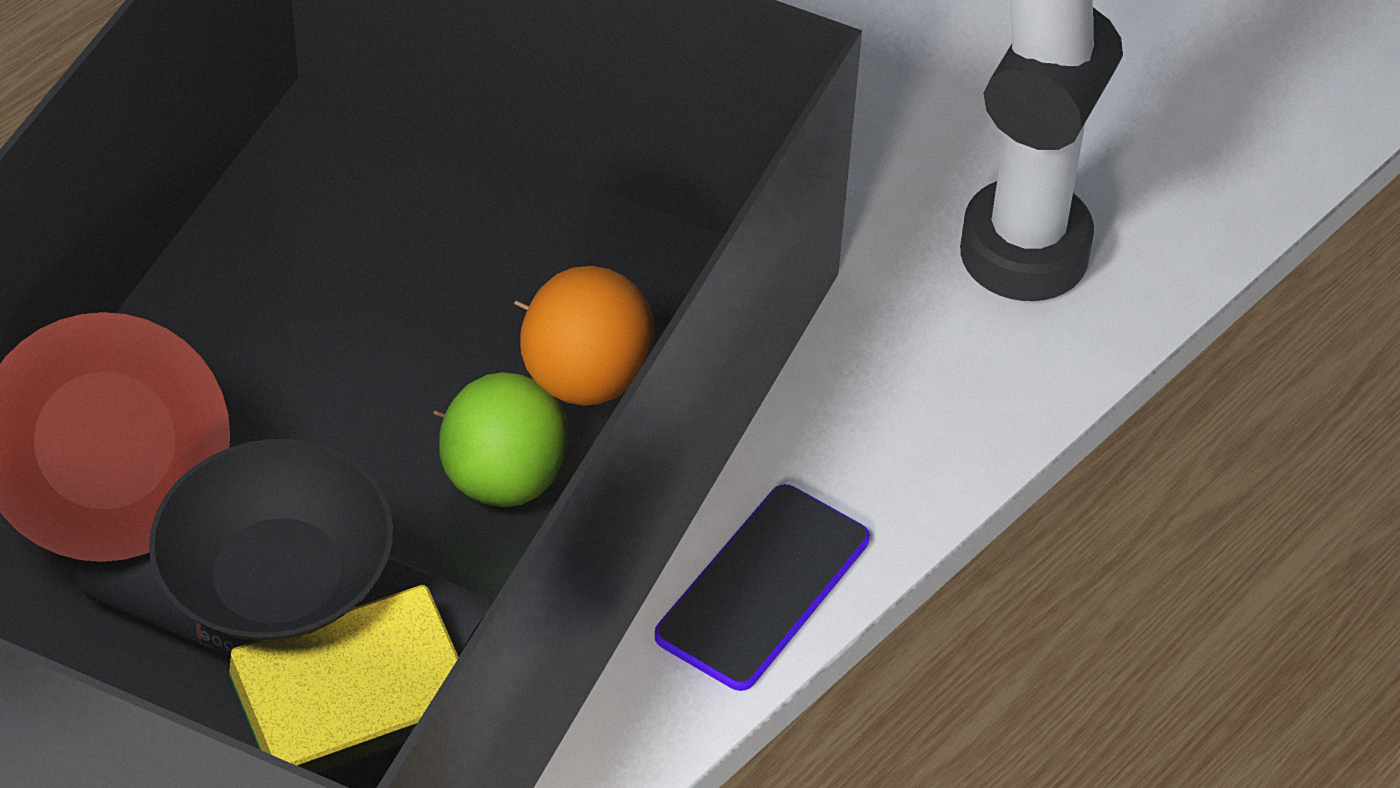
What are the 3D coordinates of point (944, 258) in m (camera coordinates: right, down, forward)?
(0.159, -0.088, 2.120)

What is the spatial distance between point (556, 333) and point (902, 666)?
116.9 cm

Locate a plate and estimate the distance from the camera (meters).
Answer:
(101, 431), 1.861 meters

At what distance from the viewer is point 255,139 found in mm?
2163

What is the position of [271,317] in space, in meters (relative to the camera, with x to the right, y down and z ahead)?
(-0.271, -0.048, 2.066)

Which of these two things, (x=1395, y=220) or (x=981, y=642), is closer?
(x=981, y=642)

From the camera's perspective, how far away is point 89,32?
11.447ft

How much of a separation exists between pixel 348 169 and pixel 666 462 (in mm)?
395

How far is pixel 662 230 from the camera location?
2.123 m

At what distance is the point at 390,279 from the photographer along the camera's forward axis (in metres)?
2.089

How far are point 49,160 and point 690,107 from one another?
0.402 metres

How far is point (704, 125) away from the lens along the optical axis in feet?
6.738

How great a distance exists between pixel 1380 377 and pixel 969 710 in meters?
0.590

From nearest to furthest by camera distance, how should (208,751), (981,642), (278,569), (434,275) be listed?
(208,751), (278,569), (434,275), (981,642)

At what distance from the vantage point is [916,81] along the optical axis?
87.40 inches

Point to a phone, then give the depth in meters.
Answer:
(762, 587), 1.940 meters

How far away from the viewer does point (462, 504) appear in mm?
1978

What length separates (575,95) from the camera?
208.8cm
